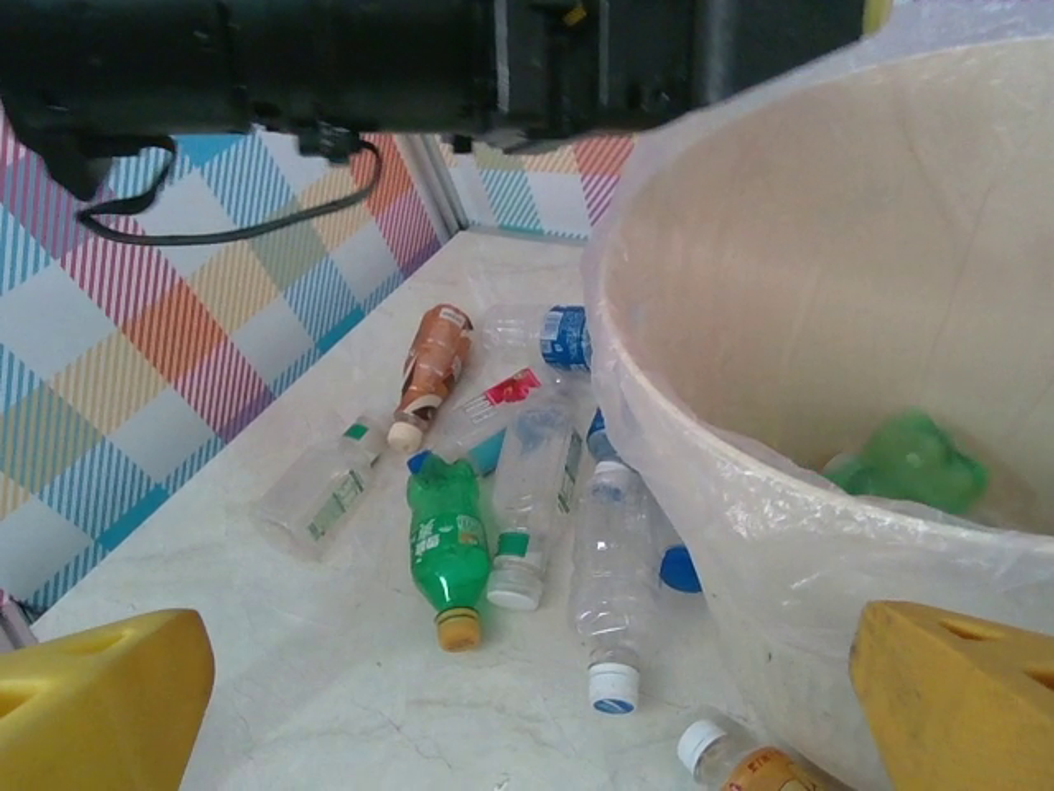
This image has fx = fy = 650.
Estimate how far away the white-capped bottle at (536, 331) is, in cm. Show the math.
Physical span ≈ 5.5 cm
Edge pixels: (536, 358), (538, 305)
Span in the image = √((538 − 536)² + (358 − 305)²) = 53 px
Distance from the camera = focal length × physical span ÷ span in the image = 650 × 5.5 ÷ 53 = 67.5 cm
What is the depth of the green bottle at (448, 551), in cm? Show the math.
Physical span ≈ 5.9 cm
Edge pixels: (410, 554), (487, 550)
Span in the image = √((487 − 410)² + (554 − 550)²) = 77 px
Distance from the camera = focal length × physical span ÷ span in the image = 650 × 5.9 ÷ 77 = 49.8 cm
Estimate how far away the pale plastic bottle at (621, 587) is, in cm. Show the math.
Physical span ≈ 5.7 cm
Edge pixels: (571, 583), (655, 591)
Span in the image = √((655 − 571)² + (591 − 583)²) = 84 px
Distance from the camera = focal length × physical span ÷ span in the image = 650 × 5.7 ÷ 84 = 44.1 cm
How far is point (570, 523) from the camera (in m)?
0.533
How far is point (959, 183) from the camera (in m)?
0.321
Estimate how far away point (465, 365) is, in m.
0.727
